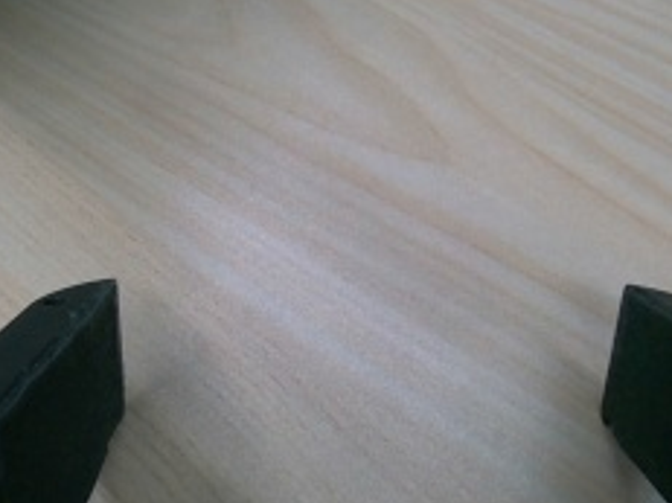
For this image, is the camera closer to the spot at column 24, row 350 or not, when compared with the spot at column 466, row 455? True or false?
true

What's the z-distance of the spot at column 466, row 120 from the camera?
approx. 13.5 centimetres

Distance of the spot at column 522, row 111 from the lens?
approx. 13.7 centimetres

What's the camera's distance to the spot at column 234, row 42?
approx. 14.5 centimetres

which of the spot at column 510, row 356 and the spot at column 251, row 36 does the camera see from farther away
the spot at column 251, row 36

